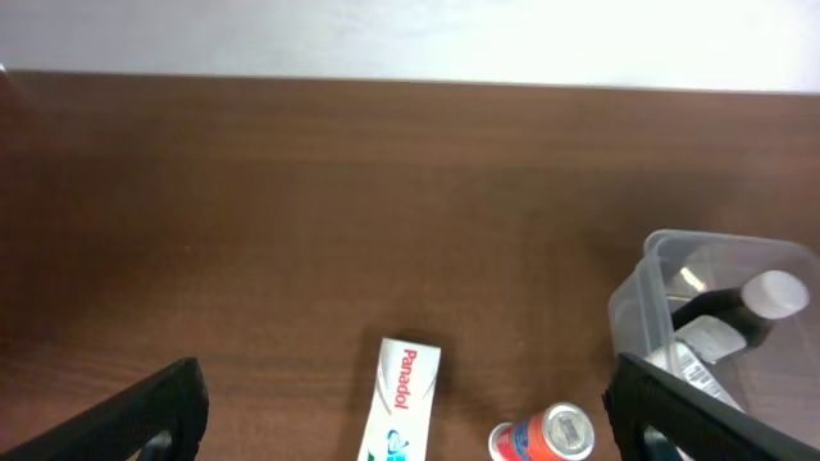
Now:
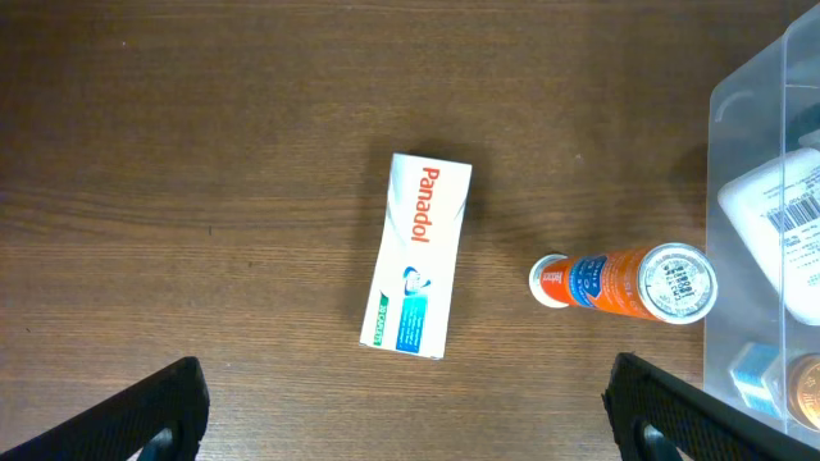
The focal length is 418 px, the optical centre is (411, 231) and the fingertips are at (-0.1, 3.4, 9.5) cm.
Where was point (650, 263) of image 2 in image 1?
[549, 416]
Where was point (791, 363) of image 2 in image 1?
out of view
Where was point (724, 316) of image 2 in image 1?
out of view
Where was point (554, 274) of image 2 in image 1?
[504, 436]
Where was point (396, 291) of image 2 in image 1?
[381, 451]
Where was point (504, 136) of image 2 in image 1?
[465, 327]
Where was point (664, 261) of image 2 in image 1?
[558, 415]
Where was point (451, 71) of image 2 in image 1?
[426, 279]
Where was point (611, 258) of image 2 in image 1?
[533, 416]
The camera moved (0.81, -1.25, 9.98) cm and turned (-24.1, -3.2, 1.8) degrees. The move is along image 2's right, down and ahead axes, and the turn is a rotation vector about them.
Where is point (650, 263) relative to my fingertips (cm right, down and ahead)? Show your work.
In image 1: (549, 416)
Lens distortion: small
Corrected for the turn = (549, 416) rotated by (24.1, 3.2, -1.8) degrees = (565, 227)
Shift in x = 565 - 650 = -85 px
Pixels from centre = 565 - 411 = 154 px
Depth = (focal length * move right - pixels from centre * move ahead) / shift = (418 * 0.81 - 154 * 9.98) / (-85) = (338.58 - 1536.92) / (-85) = -1198.34 / (-85) = 14.1 cm
Right of the camera = (x - centre x) * depth / focal length = (650 - 411) * 14.1 / 418 = 8.1 cm
Down from the camera = (y - centre y) * depth / focal length = (263 - 231) * 14.1 / 418 = 1.1 cm
Offset = (right, down, depth) - fingertips = (8.1, 1.1, 14.1) - (-0.1, 3.4, 9.5) = (8.2, -2.3, 4.6) cm
Would closing now pinch that exact spot? no
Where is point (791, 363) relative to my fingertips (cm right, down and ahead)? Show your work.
In image 1: out of view, so can't triangulate
Depth ~ 22.4 cm
Right of the camera ~ 20.6 cm
Down from the camera ~ 7.2 cm
Offset = (right, down, depth) - fingertips = (20.6, 7.2, 22.4) - (-0.1, 3.4, 9.5) = (20.7, 3.8, 12.9) cm
Would closing now pinch that exact spot? no
